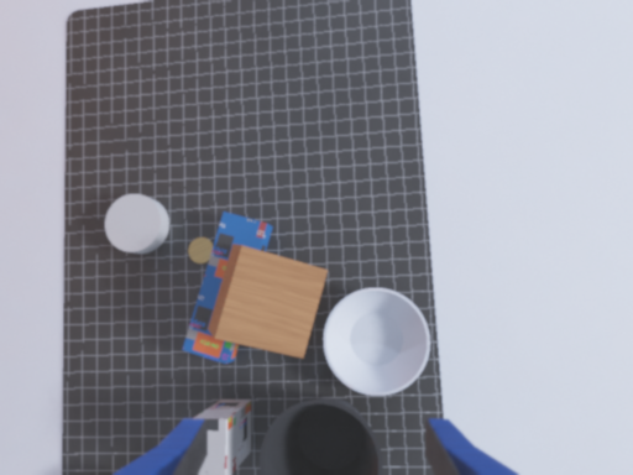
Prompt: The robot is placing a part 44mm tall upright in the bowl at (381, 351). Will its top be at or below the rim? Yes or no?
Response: no

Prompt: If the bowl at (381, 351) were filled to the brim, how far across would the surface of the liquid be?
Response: 81mm

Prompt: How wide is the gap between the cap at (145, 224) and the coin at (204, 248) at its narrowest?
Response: 25mm

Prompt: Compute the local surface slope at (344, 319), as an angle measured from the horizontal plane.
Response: 47°

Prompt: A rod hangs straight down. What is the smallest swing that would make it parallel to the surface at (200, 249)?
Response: 90°

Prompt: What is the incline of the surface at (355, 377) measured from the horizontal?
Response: 52°

